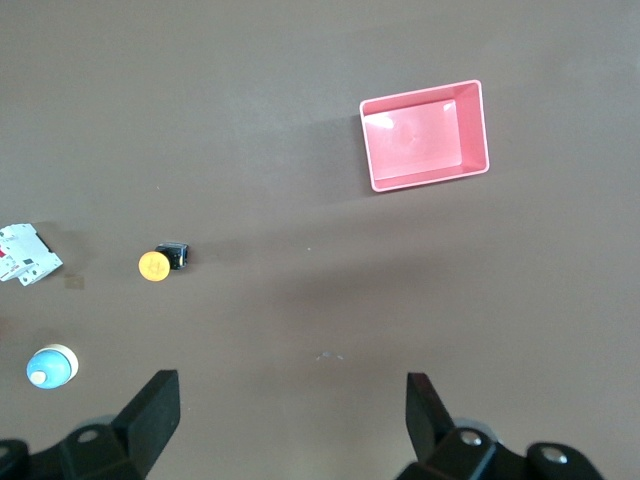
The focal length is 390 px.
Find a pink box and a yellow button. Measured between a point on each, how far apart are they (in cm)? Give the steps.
Pink box: pixel (425, 135), depth ≈ 52.5 cm
Yellow button: pixel (154, 265), depth ≈ 48.7 cm
Gap in the image plane ≈ 39.3 cm
Depth gap = 52.5 − 48.7 = 3.8 cm
Distance = √(gap in the image plane² + depth gap²) = √(39.3² + 3.8²) = 39.5 cm
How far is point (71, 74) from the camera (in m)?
0.514
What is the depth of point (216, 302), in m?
0.579
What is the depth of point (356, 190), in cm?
54.3
